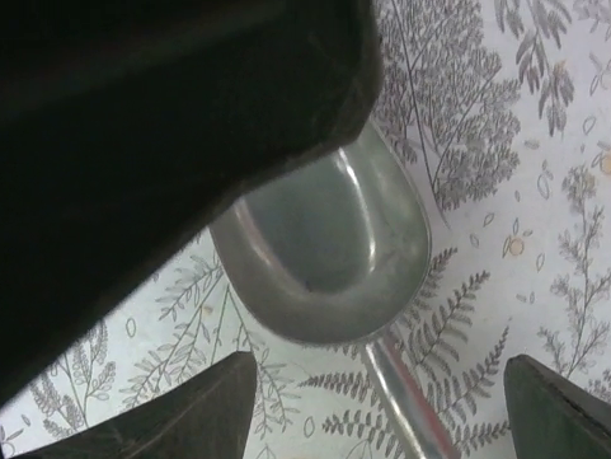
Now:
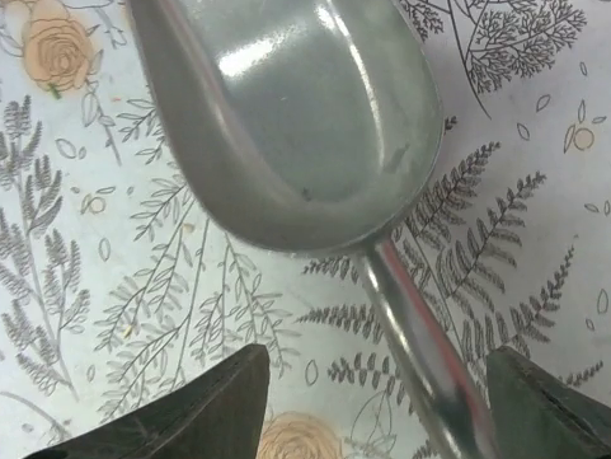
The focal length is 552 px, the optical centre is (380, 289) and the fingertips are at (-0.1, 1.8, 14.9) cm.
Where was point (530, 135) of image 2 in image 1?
[479, 243]
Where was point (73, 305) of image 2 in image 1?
[99, 376]
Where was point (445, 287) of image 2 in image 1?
[414, 357]
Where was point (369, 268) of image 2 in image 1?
[369, 350]
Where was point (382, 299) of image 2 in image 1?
[378, 371]
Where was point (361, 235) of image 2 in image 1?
[372, 331]
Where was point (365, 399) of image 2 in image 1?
[351, 446]
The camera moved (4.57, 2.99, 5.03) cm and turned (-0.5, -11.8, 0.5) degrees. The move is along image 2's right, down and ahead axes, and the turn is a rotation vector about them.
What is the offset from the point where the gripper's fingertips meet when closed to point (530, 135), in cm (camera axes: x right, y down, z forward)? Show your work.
In image 1: (479, 243)
Lens distortion: small
Without the rotation = (479, 243) rotated by (0.5, 11.8, -0.5) degrees = (602, 234)
Parallax in y = 234 - 135 = 99 px
Pixels from centre = 234 - 289 = -55 px
Depth = (focal length * move down - pixels from centre * move ahead) / parallax = (552 * 2.99 - (-55) * 5.03) / 99 = (1650.48 - (-276.65)) / 99 = 1927.13 / 99 = 19.5 cm
Right of the camera = (x - centre x) * depth / focal length = (530 - 380) * 19.5 / 552 = 5.3 cm
Down from the camera = (y - centre y) * depth / focal length = (135 - 289) * 19.5 / 552 = -5.4 cm
Offset = (right, down, depth) - fingertips = (5.3, -5.4, 19.5) - (-0.1, 1.8, 14.9) = (5.4, -7.2, 4.6) cm
Between the fingers? no
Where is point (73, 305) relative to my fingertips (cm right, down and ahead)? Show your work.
In image 1: (99, 376)
Lens distortion: small
Without the rotation = (99, 376) rotated by (0.5, 11.8, -0.5) degrees = (231, 366)
Parallax in x = 231 - 73 = 158 px
Pixels from centre = 231 - 380 = -149 px
Depth = (focal length * move right - pixels from centre * move ahead) / parallax = (552 * 4.57 - (-149) * 5.03) / 158 = (2522.64 - (-749.47)) / 158 = 3272.11 / 158 = 20.7 cm
Right of the camera = (x - centre x) * depth / focal length = (73 - 380) * 20.7 / 552 = -11.5 cm
Down from the camera = (y - centre y) * depth / focal length = (305 - 289) * 20.7 / 552 = 0.6 cm
Offset = (right, down, depth) - fingertips = (-11.5, 0.6, 20.7) - (-0.1, 1.8, 14.9) = (-11.4, -1.2, 5.8) cm
Between the fingers? no
